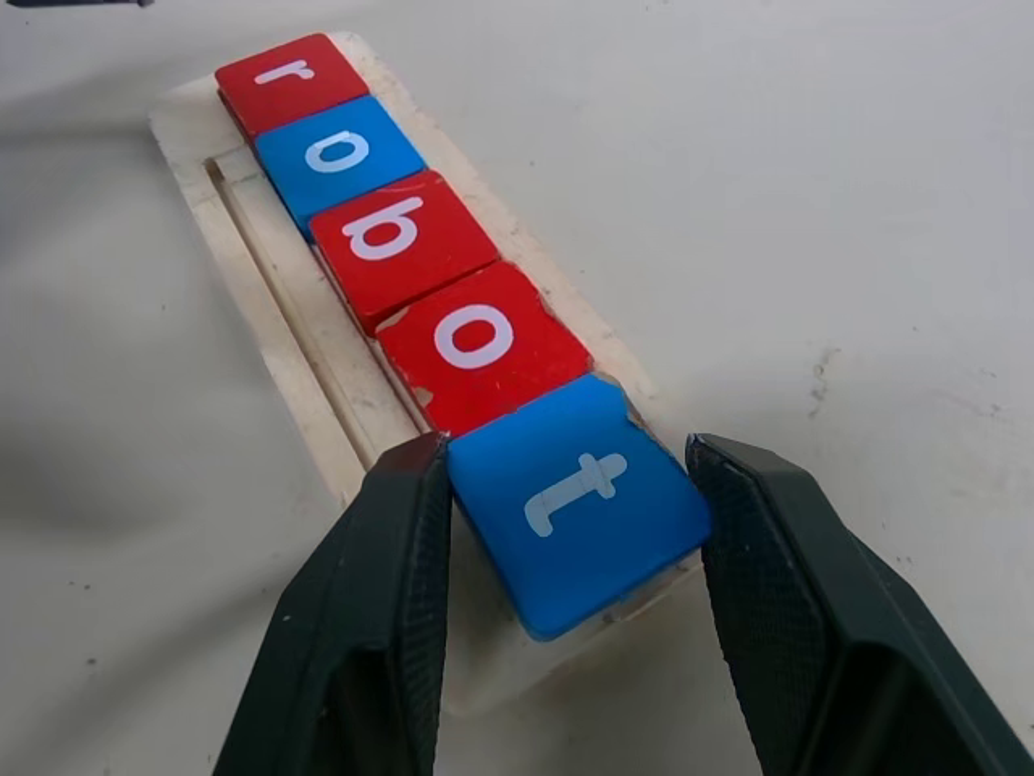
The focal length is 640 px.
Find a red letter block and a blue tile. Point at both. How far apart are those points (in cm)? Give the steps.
Red letter block: at (479, 348), depth ~ 11.7 cm
Blue tile: at (579, 508), depth ~ 9.7 cm
Offset in the image plane ~ 3.0 cm
Depth offset = 11.7 - 9.7 = 2.0 cm
Distance = sqrt(offset in the image plane**2 + depth offset**2) = sqrt(3.0**2 + 2.0**2) = 3.6 cm
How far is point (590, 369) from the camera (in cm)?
11.5
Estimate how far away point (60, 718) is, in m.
0.098
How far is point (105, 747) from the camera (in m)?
0.096
